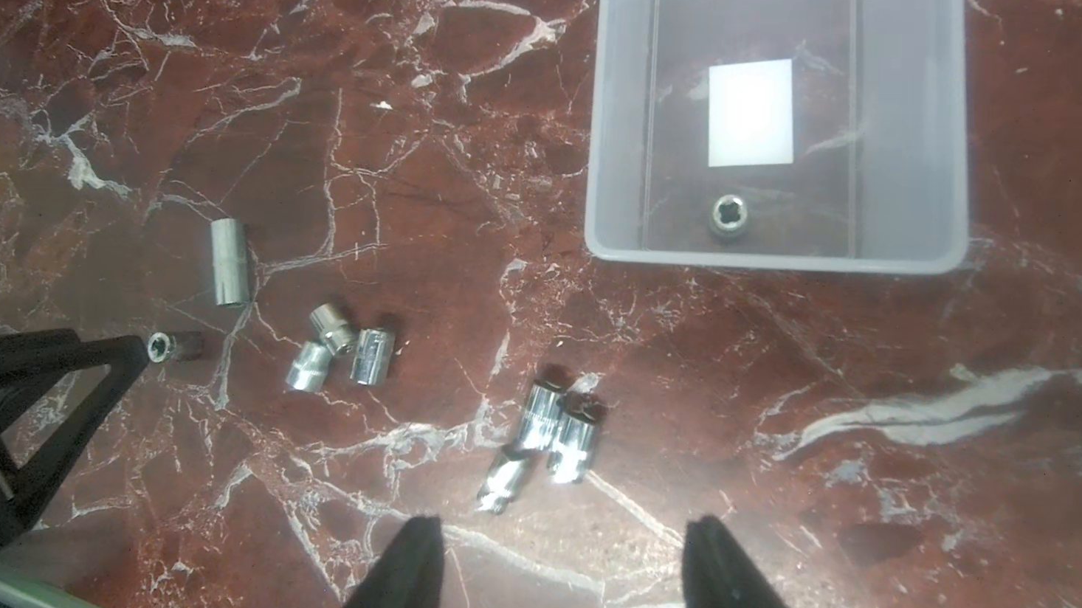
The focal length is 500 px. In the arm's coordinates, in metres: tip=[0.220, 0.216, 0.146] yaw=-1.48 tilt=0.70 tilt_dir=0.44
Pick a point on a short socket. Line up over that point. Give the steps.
Short socket: pixel (376, 339)
Going straight down, the gripper lands at: (647, 438)
Offset right in the picture: about -0.134 m
Offset up in the picture: about 0.041 m
Picture right, in the arm's axes = (cos(yaw), sin(yaw)) = (cos(-1.48), sin(-1.48)) = (0.091, -0.996)
Picture up, in the arm's axes = (-sin(yaw), cos(yaw)) = (0.996, 0.091)
Move = offset right * picture right + offset up * picture up = -0.134 * (0.091, -0.996) + 0.041 * (0.996, 0.091) = (0.029, 0.137) m
Target = tip + move = (0.220, 0.216) + (0.029, 0.137) = (0.249, 0.353) m
Length of the move = sqrt(0.029^2 + 0.137^2) = 0.140 m
Lined up before moving (within 0.02 m)? 0.140 >= 0.02, so no
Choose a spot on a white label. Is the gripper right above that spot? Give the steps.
White label: pixel (750, 90)
Going straight down, the gripper lands at: (647, 438)
Offset right in the picture: about 0.052 m
Offset up in the picture: about 0.146 m
Picture right, in the arm's axes = (cos(yaw), sin(yaw)) = (cos(-1.48), sin(-1.48)) = (0.091, -0.996)
Picture up, in the arm's axes = (-sin(yaw), cos(yaw)) = (0.996, 0.091)
Move = offset right * picture right + offset up * picture up = 0.052 * (0.091, -0.996) + 0.146 * (0.996, 0.091) = (0.150, -0.039) m
Target = tip + move = (0.220, 0.216) + (0.150, -0.039) = (0.370, 0.177) m
Length of the move = sqrt(0.150^2 + (-0.039)^2) = 0.155 m
Lined up (within 0.02 m)? 0.155 >= 0.02, so no
